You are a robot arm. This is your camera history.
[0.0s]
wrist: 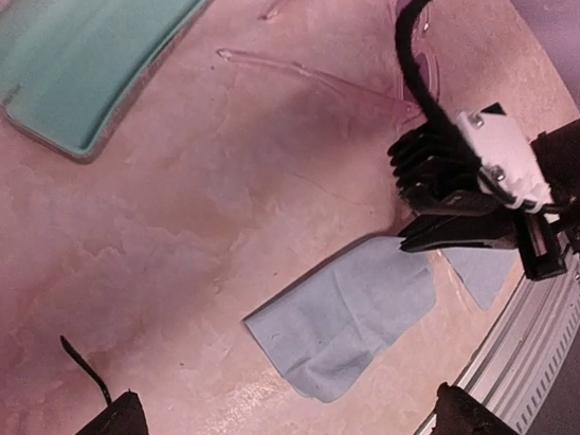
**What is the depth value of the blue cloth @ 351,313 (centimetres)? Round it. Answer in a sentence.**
The image puts the blue cloth @ 351,313 at a depth of 23 cm.

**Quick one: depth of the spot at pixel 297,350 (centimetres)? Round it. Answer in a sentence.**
The depth at the spot at pixel 297,350 is 21 cm.

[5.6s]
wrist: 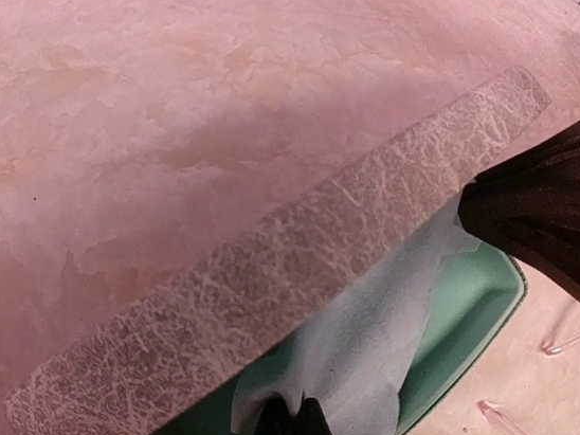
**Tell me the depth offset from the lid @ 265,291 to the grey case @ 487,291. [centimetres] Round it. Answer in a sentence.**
Along the optical axis, the grey case @ 487,291 is offset behind the lid @ 265,291 by 10 cm.

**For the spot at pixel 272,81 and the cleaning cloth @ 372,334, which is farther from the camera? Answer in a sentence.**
Between the cleaning cloth @ 372,334 and the spot at pixel 272,81, the one that lies farther from the camera is the spot at pixel 272,81.

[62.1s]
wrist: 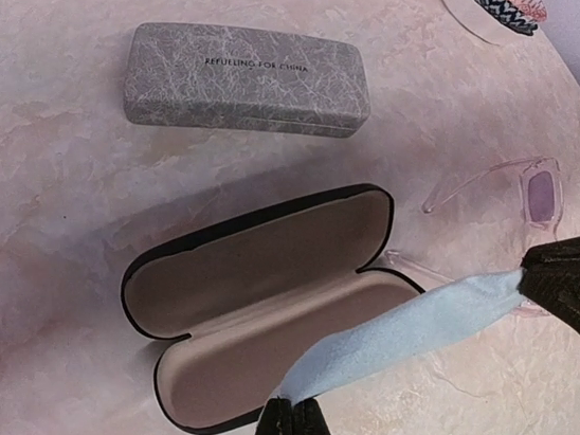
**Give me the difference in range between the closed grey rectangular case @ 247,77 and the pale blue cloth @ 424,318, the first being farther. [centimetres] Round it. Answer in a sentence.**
Seen from the camera, the closed grey rectangular case @ 247,77 lies further off than the pale blue cloth @ 424,318 by about 11 cm.

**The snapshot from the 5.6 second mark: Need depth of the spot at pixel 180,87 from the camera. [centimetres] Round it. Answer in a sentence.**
The spot at pixel 180,87 appears at a camera distance of 17 cm.

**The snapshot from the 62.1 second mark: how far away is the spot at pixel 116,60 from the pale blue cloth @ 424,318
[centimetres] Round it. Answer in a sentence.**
The vector from the pale blue cloth @ 424,318 to the spot at pixel 116,60 has a length of 26 cm.

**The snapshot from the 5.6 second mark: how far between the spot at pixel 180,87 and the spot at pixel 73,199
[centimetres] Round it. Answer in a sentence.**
A string stretched from the spot at pixel 180,87 to the spot at pixel 73,199 would measure 7 cm.

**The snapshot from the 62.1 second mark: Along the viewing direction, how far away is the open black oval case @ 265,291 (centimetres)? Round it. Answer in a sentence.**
By my estimate, the open black oval case @ 265,291 is 21 cm from the camera.

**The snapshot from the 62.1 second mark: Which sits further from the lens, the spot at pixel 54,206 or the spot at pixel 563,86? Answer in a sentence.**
Comparing the spot at pixel 54,206 and the spot at pixel 563,86, the more distant object is the spot at pixel 563,86.

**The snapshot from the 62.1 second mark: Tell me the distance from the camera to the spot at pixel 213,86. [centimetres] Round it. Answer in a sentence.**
The spot at pixel 213,86 appears at a camera distance of 21 cm.

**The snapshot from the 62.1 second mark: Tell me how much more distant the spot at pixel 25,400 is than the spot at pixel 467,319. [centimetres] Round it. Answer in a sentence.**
The depth of the spot at pixel 25,400 minus the depth of the spot at pixel 467,319 comes out to 5 cm.

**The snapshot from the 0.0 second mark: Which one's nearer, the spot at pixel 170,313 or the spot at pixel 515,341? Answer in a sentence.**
In the comparison between the spot at pixel 170,313 and the spot at pixel 515,341, the closer to the camera is the spot at pixel 170,313.

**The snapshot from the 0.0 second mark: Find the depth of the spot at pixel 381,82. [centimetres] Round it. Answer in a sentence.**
The spot at pixel 381,82 appears at a camera distance of 28 cm.

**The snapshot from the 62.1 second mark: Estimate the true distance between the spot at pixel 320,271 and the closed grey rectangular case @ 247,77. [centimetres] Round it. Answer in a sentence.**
The 3D distance between the spot at pixel 320,271 and the closed grey rectangular case @ 247,77 comes to 13 cm.

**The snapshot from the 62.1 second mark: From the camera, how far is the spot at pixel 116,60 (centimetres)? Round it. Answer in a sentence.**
Seen from the camera, the spot at pixel 116,60 lies at a depth of 24 cm.

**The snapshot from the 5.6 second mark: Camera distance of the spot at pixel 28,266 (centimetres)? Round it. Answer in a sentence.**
By my estimate, the spot at pixel 28,266 is 12 cm from the camera.

